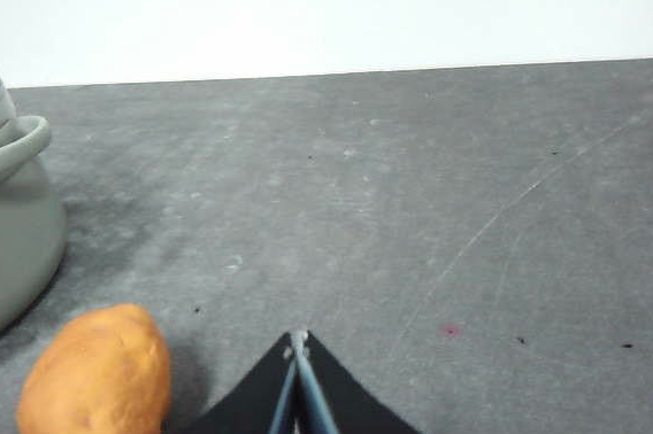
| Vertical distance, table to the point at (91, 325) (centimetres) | 5.8 |
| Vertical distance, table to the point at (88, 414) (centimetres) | 4.9 |
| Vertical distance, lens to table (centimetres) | 21.6 |
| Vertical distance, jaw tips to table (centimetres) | 12.0 |
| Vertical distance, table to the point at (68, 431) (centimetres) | 4.6 |
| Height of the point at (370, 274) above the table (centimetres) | 0.0 |
